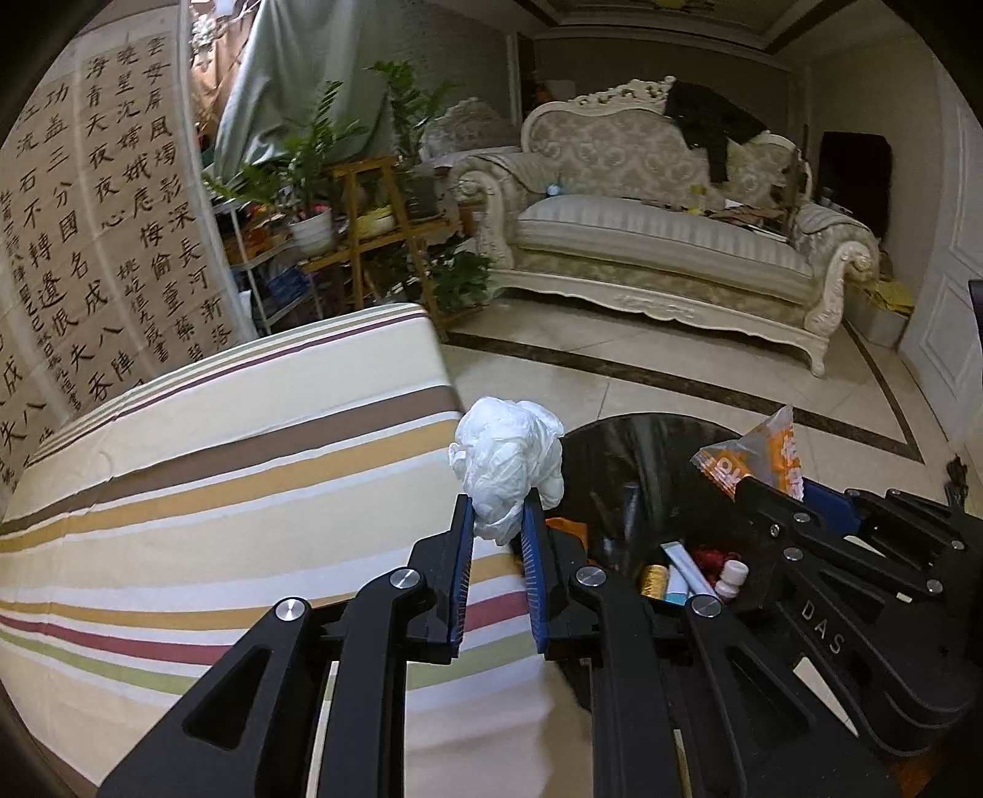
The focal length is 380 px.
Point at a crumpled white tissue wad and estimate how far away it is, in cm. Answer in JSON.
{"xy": [510, 467], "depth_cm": 11.3}
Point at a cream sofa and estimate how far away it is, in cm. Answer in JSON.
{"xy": [664, 240], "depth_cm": 117.6}
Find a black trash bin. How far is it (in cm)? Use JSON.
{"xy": [621, 455], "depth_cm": 32.3}
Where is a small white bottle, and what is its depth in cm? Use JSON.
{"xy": [732, 577], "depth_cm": 27.2}
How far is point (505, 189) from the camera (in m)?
1.329
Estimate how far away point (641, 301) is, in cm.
139.4
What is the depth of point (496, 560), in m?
0.165
